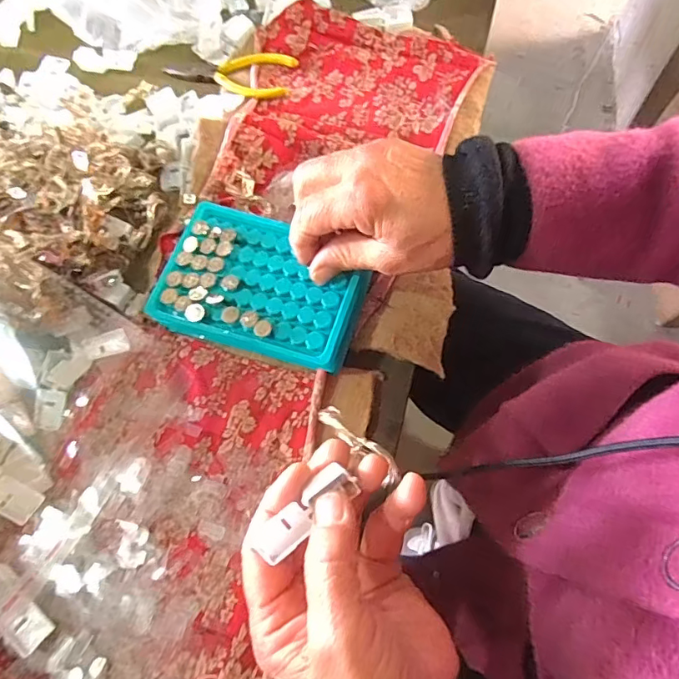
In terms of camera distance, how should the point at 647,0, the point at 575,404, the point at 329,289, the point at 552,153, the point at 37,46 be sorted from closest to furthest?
1. the point at 552,153
2. the point at 329,289
3. the point at 575,404
4. the point at 37,46
5. the point at 647,0

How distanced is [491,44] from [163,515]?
151.3cm

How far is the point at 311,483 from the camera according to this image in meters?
0.245

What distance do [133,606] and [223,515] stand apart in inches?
2.72

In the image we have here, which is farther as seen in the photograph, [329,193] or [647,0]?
[647,0]

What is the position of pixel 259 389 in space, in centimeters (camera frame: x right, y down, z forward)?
(-5.4, 3.5, 35.1)

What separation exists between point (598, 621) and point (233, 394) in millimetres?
255

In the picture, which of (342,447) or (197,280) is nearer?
(342,447)

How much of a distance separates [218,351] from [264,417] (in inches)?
2.38

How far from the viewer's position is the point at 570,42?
4.494 ft

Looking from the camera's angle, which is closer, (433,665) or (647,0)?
(433,665)

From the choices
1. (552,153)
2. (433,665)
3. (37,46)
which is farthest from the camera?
(37,46)

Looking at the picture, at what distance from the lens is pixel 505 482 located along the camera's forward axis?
1.220 ft

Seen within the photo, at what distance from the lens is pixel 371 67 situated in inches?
17.98

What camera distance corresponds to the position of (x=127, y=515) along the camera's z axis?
1.066 feet

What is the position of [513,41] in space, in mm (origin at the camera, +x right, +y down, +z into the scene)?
(504, -854, 1377)

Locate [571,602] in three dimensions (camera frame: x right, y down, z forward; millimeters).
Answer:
(130, 147, 265)

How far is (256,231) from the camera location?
36.7 centimetres

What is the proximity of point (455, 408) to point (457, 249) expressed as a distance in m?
0.412

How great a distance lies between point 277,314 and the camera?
0.341 meters

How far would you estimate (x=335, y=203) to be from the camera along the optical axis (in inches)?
11.05

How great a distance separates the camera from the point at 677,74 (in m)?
1.055

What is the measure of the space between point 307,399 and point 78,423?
0.155 meters
